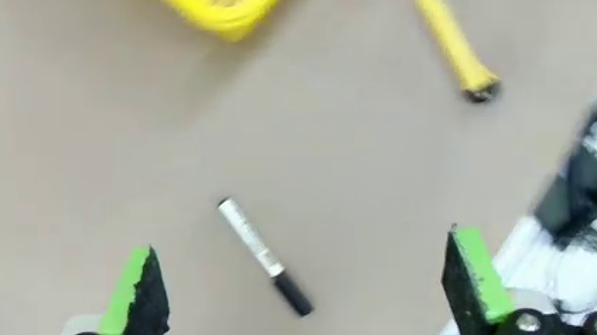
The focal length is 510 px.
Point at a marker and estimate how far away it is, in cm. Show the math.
Position in the image: (289, 289)
Edges: (223, 201), (307, 315)
Apparent size = √((307 − 223)² + (315 − 201)²) = 142 px
Actual size ≈ 13.7 cm
Depth = focal length × actual size ÷ apparent size = 510 × 13.7 ÷ 142 = 49.2 cm
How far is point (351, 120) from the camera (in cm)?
50.3
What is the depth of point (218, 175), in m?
0.486
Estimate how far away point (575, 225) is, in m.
0.619
